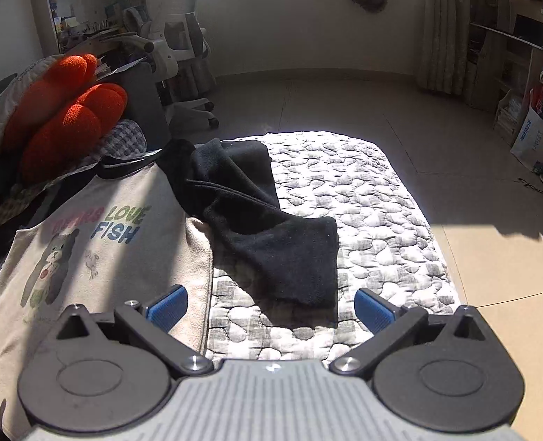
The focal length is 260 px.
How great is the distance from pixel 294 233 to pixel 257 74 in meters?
2.083

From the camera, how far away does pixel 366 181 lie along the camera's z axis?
11.45 inches

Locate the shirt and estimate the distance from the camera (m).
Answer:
(104, 245), 0.252 m

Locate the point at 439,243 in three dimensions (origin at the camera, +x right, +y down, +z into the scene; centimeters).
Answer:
(52.0, 6.8, 68.3)

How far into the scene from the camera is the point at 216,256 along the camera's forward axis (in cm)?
23.0

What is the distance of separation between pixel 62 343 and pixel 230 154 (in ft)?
0.798

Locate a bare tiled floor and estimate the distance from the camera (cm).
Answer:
(478,259), 61.5 cm

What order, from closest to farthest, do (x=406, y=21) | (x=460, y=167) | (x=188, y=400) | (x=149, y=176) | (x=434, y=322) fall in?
(x=188, y=400) → (x=434, y=322) → (x=149, y=176) → (x=460, y=167) → (x=406, y=21)

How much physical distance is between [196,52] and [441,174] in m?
1.304

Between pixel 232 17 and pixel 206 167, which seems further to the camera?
pixel 232 17

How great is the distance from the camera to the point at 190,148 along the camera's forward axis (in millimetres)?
341

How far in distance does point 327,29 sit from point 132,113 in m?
1.700

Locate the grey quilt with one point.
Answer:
(366,203)

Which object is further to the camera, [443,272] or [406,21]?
[406,21]

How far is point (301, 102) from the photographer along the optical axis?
1.524m

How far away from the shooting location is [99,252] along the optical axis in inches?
9.66

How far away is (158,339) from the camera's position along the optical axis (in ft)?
0.209

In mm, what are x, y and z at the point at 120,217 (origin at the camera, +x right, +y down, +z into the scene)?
(-188, -4, 284)

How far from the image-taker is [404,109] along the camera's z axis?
54.67 inches

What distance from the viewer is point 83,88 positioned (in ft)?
1.699
